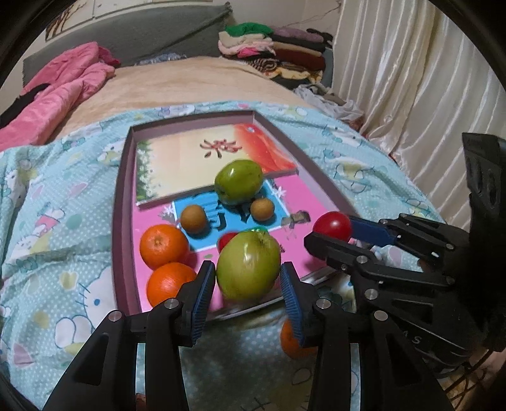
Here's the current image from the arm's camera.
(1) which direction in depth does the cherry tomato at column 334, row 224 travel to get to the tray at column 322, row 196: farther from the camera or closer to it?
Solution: farther
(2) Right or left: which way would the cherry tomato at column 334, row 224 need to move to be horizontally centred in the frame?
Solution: left
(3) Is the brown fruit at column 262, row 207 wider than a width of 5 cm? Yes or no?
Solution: no
